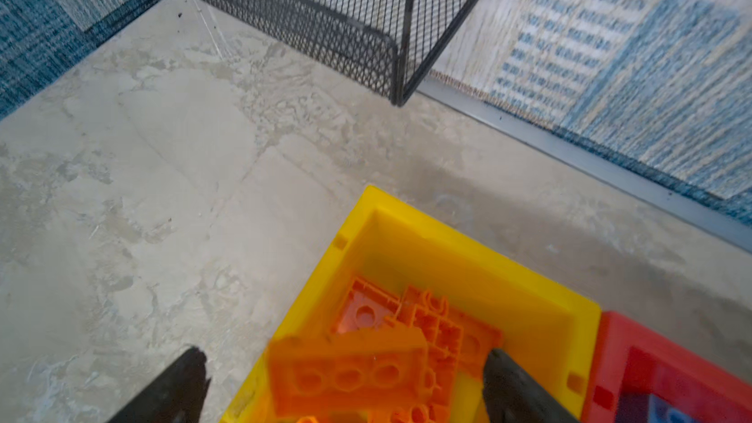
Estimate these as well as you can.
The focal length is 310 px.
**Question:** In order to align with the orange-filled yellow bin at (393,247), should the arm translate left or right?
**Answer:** right

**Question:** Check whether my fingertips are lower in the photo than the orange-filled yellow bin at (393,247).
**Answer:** yes

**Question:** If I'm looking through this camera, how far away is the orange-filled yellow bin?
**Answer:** 18.6 cm

